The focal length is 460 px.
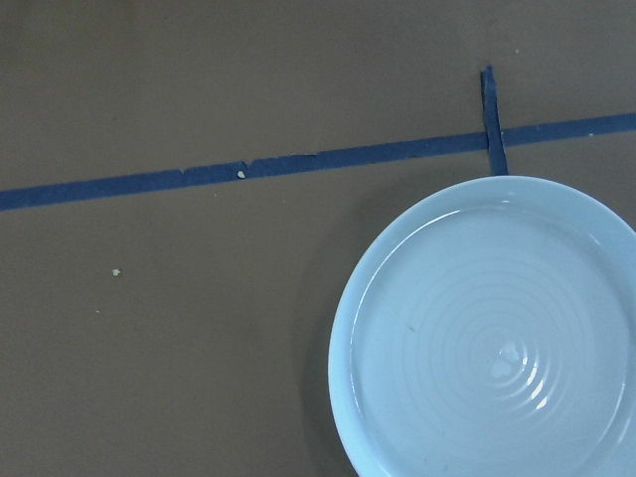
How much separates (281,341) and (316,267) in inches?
1.63

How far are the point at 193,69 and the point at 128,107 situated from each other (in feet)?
0.124

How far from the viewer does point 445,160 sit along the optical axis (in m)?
0.248

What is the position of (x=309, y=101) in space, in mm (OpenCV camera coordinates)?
(-5, -73, 241)

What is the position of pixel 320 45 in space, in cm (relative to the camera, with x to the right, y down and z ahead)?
(0.1, -10.3, 24.2)

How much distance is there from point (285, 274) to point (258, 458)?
0.306ft

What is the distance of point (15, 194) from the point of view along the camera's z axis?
8.79 inches

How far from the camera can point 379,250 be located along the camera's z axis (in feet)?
0.746

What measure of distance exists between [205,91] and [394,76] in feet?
0.326

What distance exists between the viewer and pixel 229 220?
234 millimetres

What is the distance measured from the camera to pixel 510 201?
23.5cm

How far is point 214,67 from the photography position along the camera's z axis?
0.236m

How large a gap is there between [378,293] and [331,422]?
2.81 inches

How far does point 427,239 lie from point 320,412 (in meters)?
0.104

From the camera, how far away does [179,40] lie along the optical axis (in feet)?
0.768

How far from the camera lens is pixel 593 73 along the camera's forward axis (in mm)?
260

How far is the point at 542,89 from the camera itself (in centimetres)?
25.6

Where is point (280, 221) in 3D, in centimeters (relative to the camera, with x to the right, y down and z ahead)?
(-1.9, -1.0, 23.7)

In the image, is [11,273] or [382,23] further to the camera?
[382,23]
